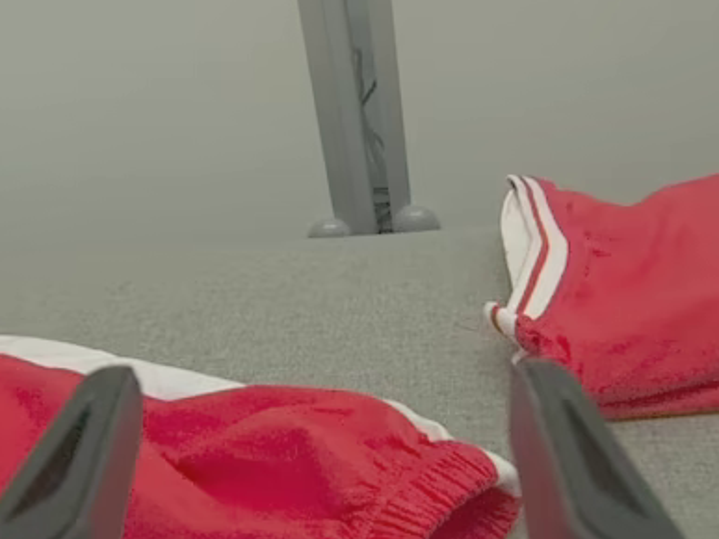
Prompt: What's the camera's distance to the point at <651, 279>? (Unit: inches) Answer in a sentence.
Response: That's 13.6 inches.

Prompt: How long would a straight line from the point at <391, 13> to the point at <186, 170> be? (Unit: inches) Tell me briefly.
Response: About 8.3 inches apart.

Prompt: What's the straight distance from the point at <229, 500> over to the point at <379, 155>? (Unit: inches) Tell me briefly.
Response: ~21.0 inches

Prompt: From where this photo was taken, how far away is the point at <391, 13>? (Unit: inches) Tell me briefly.
Response: Approximately 27.6 inches.

